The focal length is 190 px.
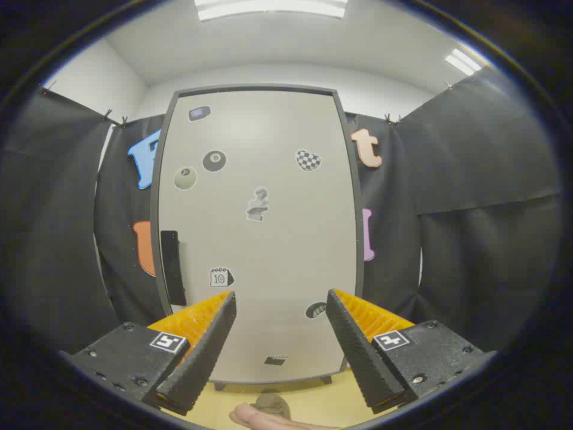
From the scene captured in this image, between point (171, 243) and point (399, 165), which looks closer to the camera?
point (171, 243)

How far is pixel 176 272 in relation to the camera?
1.032ft

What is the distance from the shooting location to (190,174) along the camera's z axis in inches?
13.42

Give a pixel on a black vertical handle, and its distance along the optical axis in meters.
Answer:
[172, 267], 0.315 meters

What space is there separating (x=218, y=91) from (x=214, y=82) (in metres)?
1.169

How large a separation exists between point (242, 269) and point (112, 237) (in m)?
0.901

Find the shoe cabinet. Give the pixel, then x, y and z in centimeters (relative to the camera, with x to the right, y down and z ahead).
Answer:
[257, 233], at (-5.3, 3.8, 34.8)

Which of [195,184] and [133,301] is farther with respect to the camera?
[133,301]

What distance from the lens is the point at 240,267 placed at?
337 mm

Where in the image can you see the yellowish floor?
(317,397)

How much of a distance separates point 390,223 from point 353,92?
3.912 ft

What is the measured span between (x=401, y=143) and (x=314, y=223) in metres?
0.931

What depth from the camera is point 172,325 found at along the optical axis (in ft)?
0.255

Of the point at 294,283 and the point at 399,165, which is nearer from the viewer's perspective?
the point at 294,283

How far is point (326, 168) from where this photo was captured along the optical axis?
1.248 ft

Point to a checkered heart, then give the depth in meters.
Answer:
(308, 159), 0.377 meters

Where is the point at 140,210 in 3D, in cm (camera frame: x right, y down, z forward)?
(-71.7, -2.8, 74.8)

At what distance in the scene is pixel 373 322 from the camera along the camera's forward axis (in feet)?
0.286

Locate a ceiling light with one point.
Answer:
[269,7]

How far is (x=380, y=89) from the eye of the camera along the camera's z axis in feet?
4.002

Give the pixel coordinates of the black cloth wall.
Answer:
(484, 179)

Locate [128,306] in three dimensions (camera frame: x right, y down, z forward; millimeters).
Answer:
(-851, 573, 645)

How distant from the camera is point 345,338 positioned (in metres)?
0.092
